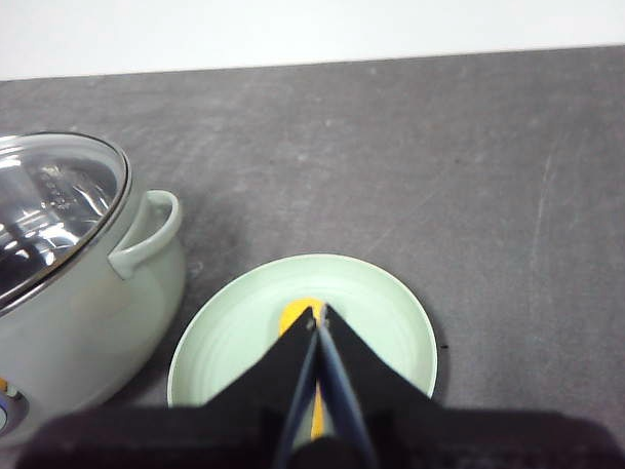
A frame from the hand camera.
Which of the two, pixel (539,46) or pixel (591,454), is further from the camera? Pixel (539,46)
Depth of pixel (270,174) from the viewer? 566 millimeters
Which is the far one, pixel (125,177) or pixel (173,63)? Pixel (173,63)
